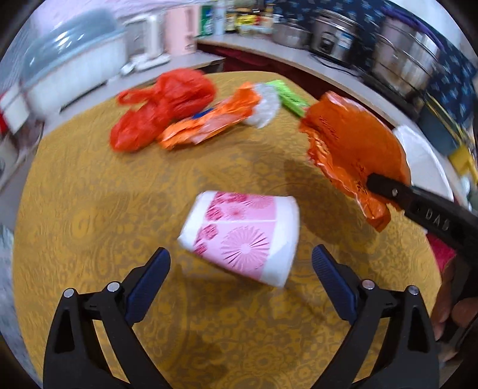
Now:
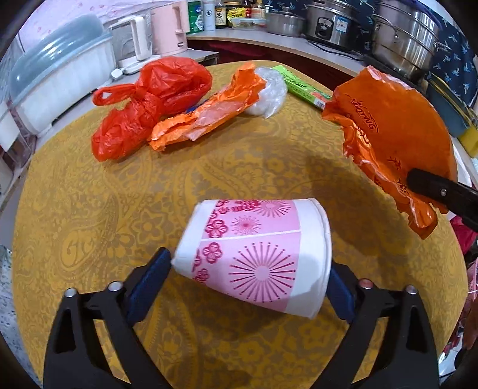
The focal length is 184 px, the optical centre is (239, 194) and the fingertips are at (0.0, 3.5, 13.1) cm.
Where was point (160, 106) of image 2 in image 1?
[171, 110]
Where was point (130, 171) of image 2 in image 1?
[140, 163]
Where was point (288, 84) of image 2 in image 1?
[282, 99]
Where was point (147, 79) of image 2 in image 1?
[163, 87]
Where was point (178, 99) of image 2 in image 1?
[186, 106]
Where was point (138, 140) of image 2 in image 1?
[150, 138]
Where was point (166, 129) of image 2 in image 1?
[176, 131]
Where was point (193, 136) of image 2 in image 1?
[197, 140]
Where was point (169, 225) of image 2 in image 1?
[172, 209]
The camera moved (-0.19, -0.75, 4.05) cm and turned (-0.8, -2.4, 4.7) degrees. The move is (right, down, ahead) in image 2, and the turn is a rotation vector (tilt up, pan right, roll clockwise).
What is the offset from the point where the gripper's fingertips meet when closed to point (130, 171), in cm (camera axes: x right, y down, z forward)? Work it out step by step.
Same point in image 1: (140, 163)
Lens distortion: too large to triangulate
Estimated depth ≈ 17.3 cm
Right of the camera ≈ -11.8 cm
Down from the camera ≈ -2.4 cm
Offset = (right, down, depth) − fingertips = (-11.8, -2.4, 17.3) − (0.0, 3.5, 13.1) = (-11.8, -5.9, 4.2) cm
If I closed now, would that point be between the fingertips? no
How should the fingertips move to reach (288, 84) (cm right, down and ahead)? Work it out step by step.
Same point in image 1: (282, 99)
Lens distortion: too large to triangulate
Estimated depth ≈ 25.2 cm
Right of the camera ≈ 7.9 cm
Down from the camera ≈ -17.7 cm
Offset = (right, down, depth) − fingertips = (7.9, -17.7, 25.2) − (0.0, 3.5, 13.1) = (7.9, -21.2, 12.1) cm
If I closed now, would that point be between the fingertips? no
